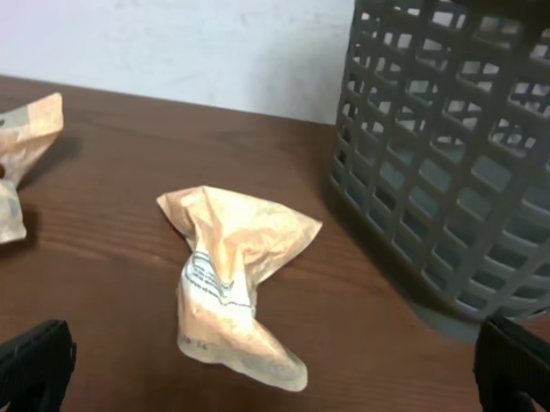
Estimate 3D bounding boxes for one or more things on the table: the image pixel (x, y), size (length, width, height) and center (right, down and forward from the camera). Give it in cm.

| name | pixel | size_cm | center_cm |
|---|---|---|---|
| crumpled paper packet | [237, 241] | [15.2, 13.3, 6.6] | [-3.6, 4.4, 27.4] |

